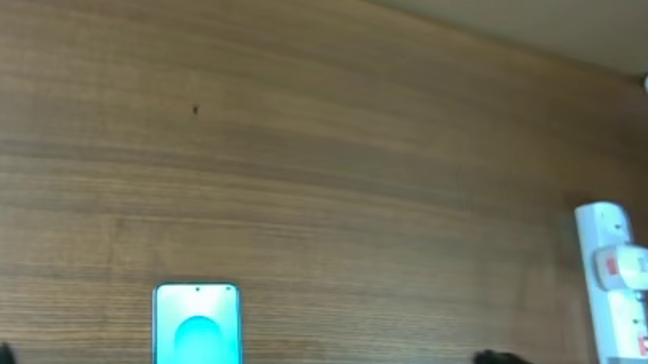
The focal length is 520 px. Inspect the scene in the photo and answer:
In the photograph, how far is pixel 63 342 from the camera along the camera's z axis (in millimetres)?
351

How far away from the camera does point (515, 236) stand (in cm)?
60.1

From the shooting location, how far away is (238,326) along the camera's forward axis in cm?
41.6

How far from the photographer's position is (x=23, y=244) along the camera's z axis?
357mm

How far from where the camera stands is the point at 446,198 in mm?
569

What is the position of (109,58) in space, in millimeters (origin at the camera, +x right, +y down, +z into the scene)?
(-187, -108, 434)

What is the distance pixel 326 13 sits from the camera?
22.37 inches

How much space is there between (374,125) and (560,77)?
32.1 cm

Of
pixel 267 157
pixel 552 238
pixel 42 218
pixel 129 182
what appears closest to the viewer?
pixel 42 218

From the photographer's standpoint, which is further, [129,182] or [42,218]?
[129,182]

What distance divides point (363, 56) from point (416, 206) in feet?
0.56

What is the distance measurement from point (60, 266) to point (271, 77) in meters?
0.26

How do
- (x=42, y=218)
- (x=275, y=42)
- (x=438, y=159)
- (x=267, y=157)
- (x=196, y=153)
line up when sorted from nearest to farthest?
(x=42, y=218)
(x=196, y=153)
(x=267, y=157)
(x=275, y=42)
(x=438, y=159)

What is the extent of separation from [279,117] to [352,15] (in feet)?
0.55

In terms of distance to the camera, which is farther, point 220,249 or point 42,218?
point 220,249

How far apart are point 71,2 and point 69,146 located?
13.6 centimetres

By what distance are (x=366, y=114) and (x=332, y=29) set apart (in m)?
0.10

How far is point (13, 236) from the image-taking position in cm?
35.5

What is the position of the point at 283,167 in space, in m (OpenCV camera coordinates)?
(-0.039, -0.013, 0.485)

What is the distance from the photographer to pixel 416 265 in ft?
1.72

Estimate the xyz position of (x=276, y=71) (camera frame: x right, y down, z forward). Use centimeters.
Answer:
(-4.8, -10.9, 51.4)

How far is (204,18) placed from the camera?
1.615ft

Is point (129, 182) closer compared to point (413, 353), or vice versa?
point (129, 182)
